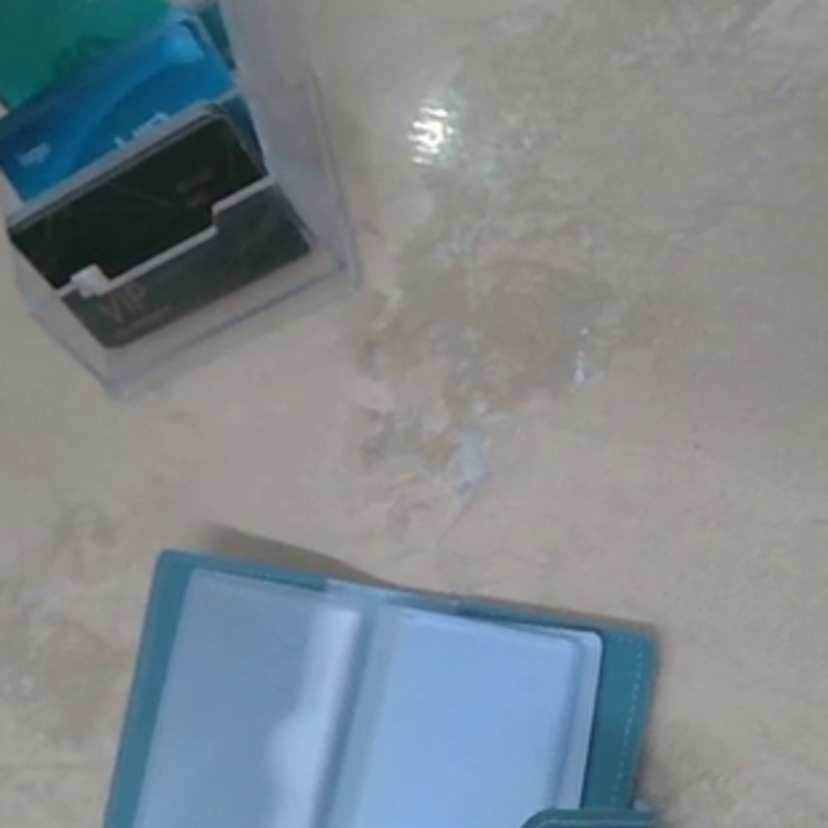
What would you say the width of the dark blue credit card at pixel (168, 70) is? In cm, please. -> Just about 2.9 cm.
Estimate the true distance between the card holder at pixel (380, 773) and the dark blue credit card at pixel (168, 70). In cm, please. -> I'd say 23.0 cm.
depth of the card holder at pixel (380, 773)
In cm, please. -> It's roughly 29.5 cm from the lens.
